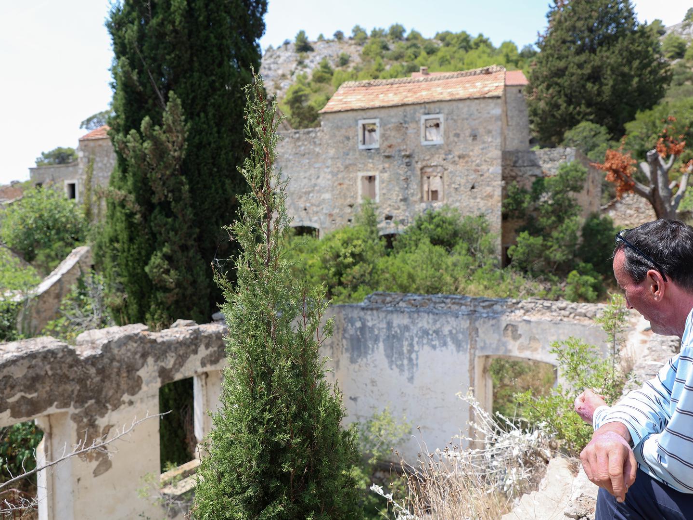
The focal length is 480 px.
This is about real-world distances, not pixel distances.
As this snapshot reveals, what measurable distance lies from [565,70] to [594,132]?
210 inches

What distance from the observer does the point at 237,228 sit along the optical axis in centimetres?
338

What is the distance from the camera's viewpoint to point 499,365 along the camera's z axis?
459 inches

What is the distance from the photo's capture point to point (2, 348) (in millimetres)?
5442

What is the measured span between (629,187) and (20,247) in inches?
744

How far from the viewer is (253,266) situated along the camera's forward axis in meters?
3.46

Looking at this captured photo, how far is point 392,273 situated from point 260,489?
8.80 metres

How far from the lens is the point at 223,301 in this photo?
31.9 feet

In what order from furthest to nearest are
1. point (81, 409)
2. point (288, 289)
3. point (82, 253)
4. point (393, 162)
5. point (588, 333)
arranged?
point (393, 162) > point (82, 253) > point (588, 333) > point (81, 409) > point (288, 289)

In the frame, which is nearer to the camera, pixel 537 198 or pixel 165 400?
pixel 165 400

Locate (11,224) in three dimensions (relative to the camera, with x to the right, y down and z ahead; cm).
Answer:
(-1118, -118, 1619)

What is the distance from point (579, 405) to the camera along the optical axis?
82.8 inches

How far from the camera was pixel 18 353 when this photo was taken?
5.18m

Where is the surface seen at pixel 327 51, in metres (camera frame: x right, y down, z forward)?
(-2.51, -27.84, 64.00)

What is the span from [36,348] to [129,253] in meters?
4.53

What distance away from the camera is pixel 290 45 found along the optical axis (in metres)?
67.0

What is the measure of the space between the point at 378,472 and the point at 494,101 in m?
11.8

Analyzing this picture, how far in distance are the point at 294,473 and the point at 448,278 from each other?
9.35 meters

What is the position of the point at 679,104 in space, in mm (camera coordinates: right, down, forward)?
(15642, -7313, 22158)

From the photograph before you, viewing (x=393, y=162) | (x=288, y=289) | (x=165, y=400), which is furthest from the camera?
(x=393, y=162)

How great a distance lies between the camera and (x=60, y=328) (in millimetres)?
11151

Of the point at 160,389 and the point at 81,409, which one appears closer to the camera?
the point at 81,409

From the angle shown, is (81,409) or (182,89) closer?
(81,409)
